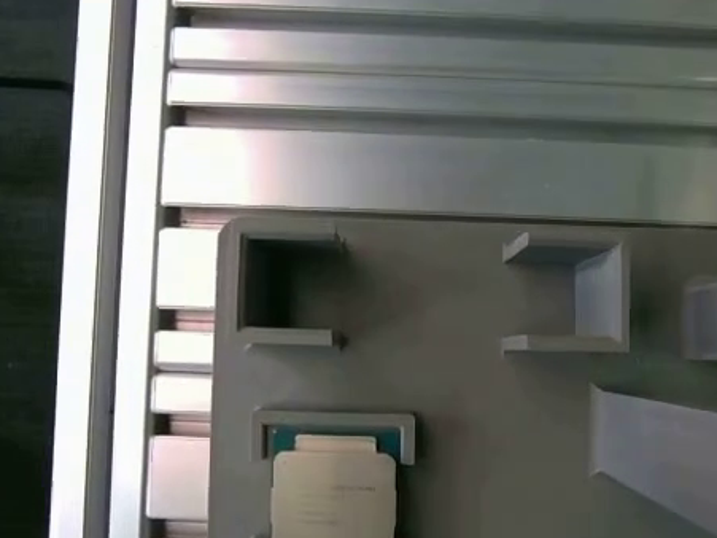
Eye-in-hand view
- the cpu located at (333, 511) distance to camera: 212 millimeters
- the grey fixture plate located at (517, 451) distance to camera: 227 millimeters
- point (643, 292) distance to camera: 232 millimeters
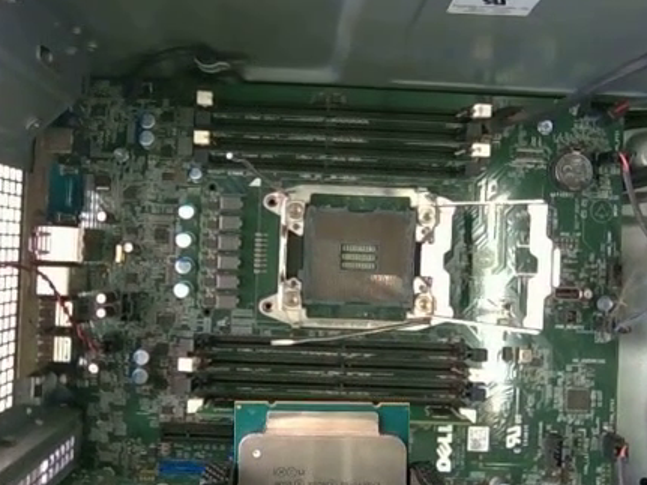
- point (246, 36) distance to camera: 257 millimeters
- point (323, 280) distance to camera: 315 millimeters
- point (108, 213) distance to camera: 312 millimeters
